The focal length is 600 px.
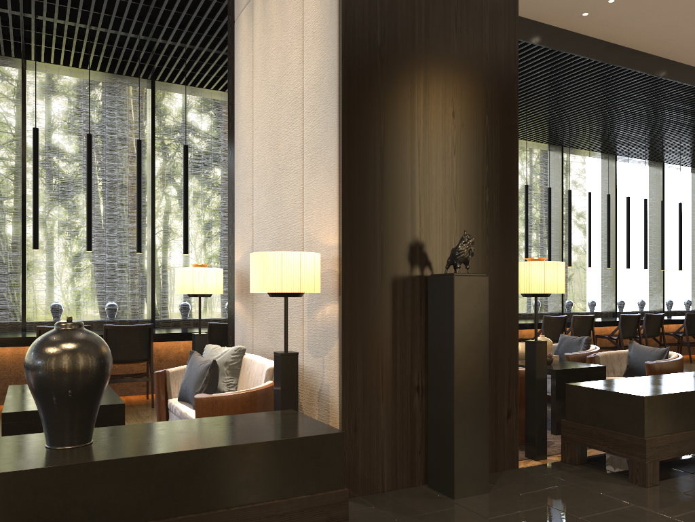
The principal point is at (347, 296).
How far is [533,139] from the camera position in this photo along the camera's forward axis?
1087 cm

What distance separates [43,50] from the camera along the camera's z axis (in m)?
6.94

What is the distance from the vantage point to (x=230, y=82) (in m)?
5.07

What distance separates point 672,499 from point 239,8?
462 centimetres

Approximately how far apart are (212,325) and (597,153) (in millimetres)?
9106

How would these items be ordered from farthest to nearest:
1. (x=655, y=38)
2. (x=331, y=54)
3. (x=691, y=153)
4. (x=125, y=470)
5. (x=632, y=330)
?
1. (x=691, y=153)
2. (x=632, y=330)
3. (x=655, y=38)
4. (x=331, y=54)
5. (x=125, y=470)

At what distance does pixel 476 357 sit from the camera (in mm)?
3281

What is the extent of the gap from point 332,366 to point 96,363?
4.65 feet

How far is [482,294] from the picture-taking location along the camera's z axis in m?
3.30

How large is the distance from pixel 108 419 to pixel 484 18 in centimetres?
319

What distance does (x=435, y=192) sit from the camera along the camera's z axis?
11.5 feet

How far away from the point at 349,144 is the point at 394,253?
2.11 ft

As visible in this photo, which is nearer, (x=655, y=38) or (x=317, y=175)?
(x=317, y=175)

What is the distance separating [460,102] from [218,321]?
18.3ft

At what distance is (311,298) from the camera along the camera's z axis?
143 inches

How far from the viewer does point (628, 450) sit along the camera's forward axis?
3.51 metres

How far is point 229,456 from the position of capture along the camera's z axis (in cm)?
230

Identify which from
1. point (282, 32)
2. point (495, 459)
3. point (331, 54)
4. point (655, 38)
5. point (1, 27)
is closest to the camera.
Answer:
point (331, 54)

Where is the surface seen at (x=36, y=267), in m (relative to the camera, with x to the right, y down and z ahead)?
(-3.78, -0.36, 7.32)

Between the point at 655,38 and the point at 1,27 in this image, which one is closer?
the point at 1,27

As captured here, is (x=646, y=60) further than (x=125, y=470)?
Yes

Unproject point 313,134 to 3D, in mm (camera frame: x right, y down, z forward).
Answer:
(-201, -967, 3599)

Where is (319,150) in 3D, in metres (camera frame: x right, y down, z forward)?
(-0.17, -0.86, 3.53)
